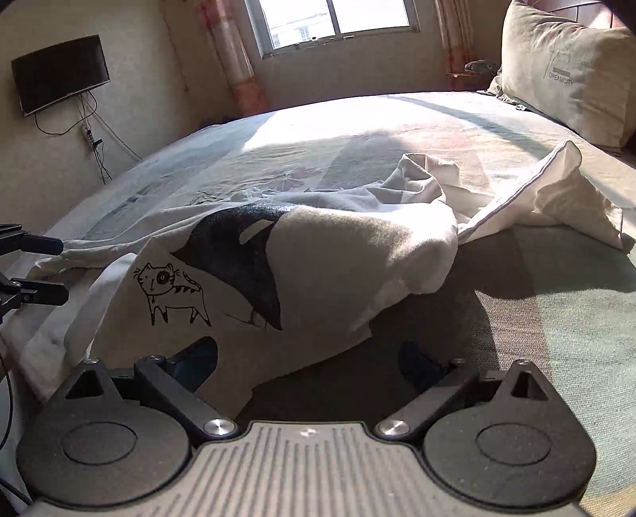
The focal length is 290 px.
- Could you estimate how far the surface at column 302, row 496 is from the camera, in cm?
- It's about 4 centimeters away.
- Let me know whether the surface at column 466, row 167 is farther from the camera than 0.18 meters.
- yes
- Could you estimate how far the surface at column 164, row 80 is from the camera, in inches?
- Estimated at 78 inches.
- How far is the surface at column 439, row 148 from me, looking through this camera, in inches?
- That's 19 inches.
